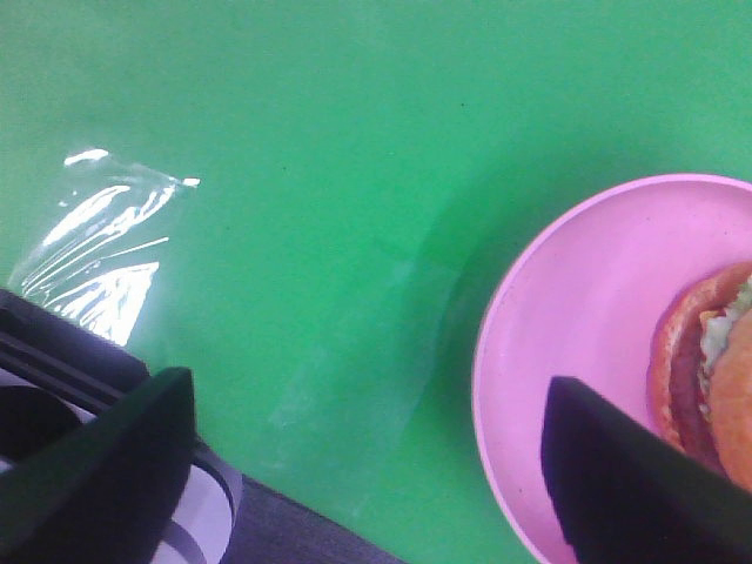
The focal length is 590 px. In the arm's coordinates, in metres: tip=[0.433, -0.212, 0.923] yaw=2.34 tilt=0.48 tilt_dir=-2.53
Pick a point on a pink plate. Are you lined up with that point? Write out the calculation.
Pink plate: pixel (563, 340)
Where the gripper would land: (340, 362)
Offset right in the picture: about 0.105 m
Offset up in the picture: about 0.011 m
Picture right, in the arm's axes = (cos(yaw), sin(yaw)) = (cos(2.34), sin(2.34)) = (-0.696, 0.718)
Picture up, in the arm's axes = (-sin(yaw), cos(yaw)) = (-0.718, -0.696)
Move = offset right * picture right + offset up * picture up = 0.105 * (-0.696, 0.718) + 0.011 * (-0.718, -0.696) = (-0.081, 0.068) m
Goal = tip + move = (0.433, -0.212) + (-0.081, 0.068) = (0.352, -0.144) m
Distance to move = sqrt((-0.081)^2 + 0.068^2) = 0.106 m
Lined up (within 0.02 m)? 0.106 >= 0.02, so no
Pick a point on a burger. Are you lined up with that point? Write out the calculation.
Burger: pixel (706, 366)
Where the gripper would land: (340, 362)
Offset right in the picture: about 0.157 m
Offset up in the picture: about 0.001 m
Picture right, in the arm's axes = (cos(yaw), sin(yaw)) = (cos(2.34), sin(2.34)) = (-0.696, 0.718)
Picture up, in the arm's axes = (-sin(yaw), cos(yaw)) = (-0.718, -0.696)
Move = offset right * picture right + offset up * picture up = 0.157 * (-0.696, 0.718) + 0.001 * (-0.718, -0.696) = (-0.110, 0.112) m
Goal = tip + move = (0.433, -0.212) + (-0.110, 0.112) = (0.323, -0.100) m
Distance to move = sqrt((-0.110)^2 + 0.112^2) = 0.157 m
Lined up (within 0.02 m)? 0.157 >= 0.02, so no
